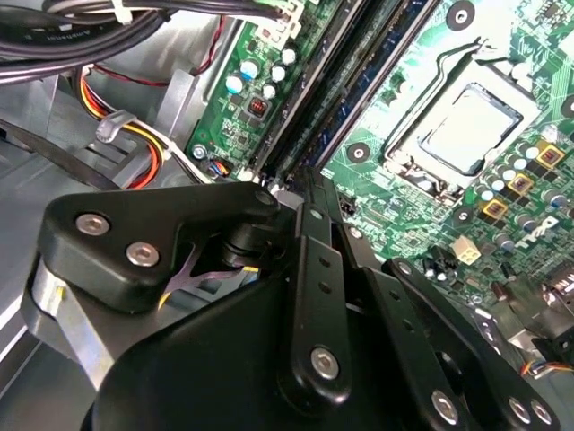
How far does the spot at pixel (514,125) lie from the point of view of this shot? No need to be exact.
17 centimeters
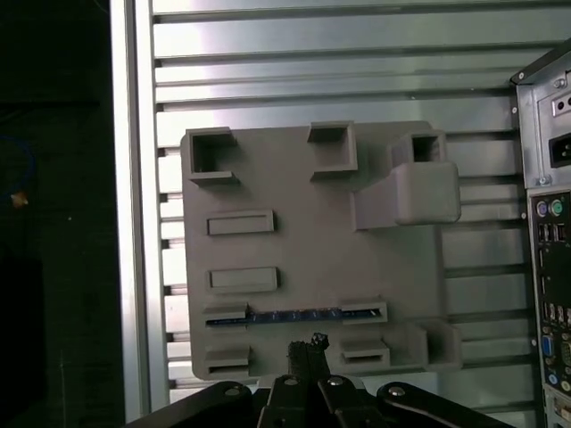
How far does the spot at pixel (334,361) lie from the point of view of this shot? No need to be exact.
29 centimeters
